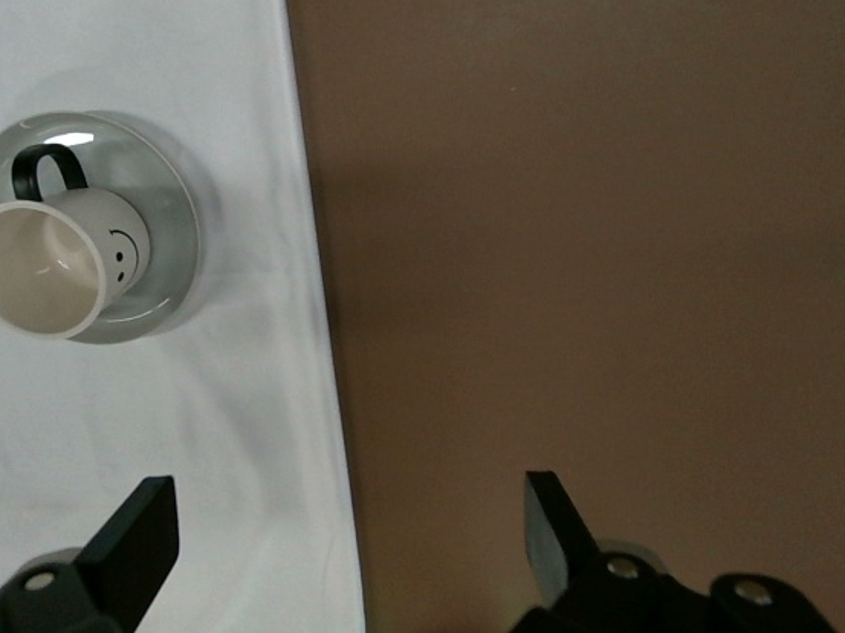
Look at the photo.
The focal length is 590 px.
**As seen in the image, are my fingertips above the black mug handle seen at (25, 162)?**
no

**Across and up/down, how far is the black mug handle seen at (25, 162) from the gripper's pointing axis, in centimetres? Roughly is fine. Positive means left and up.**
(23, 10)

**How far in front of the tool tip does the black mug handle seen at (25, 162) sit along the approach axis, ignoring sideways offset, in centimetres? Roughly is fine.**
24

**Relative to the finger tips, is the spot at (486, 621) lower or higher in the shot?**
lower

